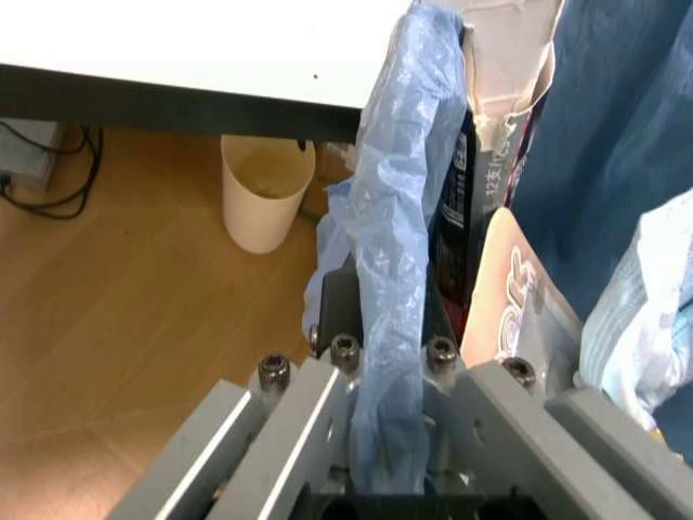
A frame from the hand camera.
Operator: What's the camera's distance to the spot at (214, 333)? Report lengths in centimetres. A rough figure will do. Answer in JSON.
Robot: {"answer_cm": 87}
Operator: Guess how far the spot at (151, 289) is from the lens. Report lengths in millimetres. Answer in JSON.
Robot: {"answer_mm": 854}
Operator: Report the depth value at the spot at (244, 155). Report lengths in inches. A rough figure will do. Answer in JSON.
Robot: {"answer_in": 37}
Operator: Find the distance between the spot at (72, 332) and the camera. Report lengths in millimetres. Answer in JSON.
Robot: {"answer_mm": 768}
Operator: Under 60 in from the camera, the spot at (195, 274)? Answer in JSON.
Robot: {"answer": true}
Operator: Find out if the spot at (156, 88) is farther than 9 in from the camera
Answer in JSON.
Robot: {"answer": false}
